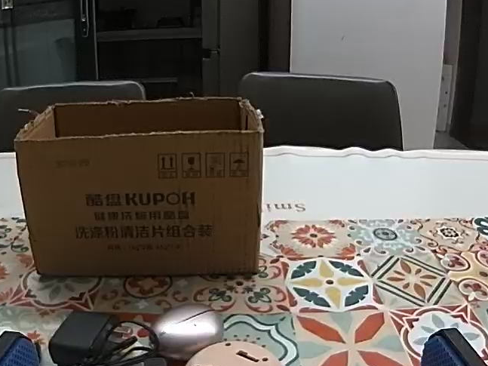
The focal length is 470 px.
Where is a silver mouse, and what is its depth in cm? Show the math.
Position in the image: (185, 329)
Endpoints: (158, 339), (221, 321)
Size in the image = √((221 - 158)² + (339 - 321)²) = 66 px
Real size ≈ 5.2 cm
Depth = focal length × real size / size in the image = 470 × 5.2 / 66 = 37.0 cm
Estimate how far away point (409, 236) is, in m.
0.537
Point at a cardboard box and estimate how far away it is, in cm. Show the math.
Position in the image: (135, 186)
Endpoints: (21, 190), (261, 184)
Size in the image = √((261 - 21)² + (190 - 184)²) = 240 px
Real size ≈ 22.5 cm
Depth = focal length × real size / size in the image = 470 × 22.5 / 240 = 44.1 cm
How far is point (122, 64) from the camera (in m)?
3.440
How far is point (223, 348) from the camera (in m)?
0.324
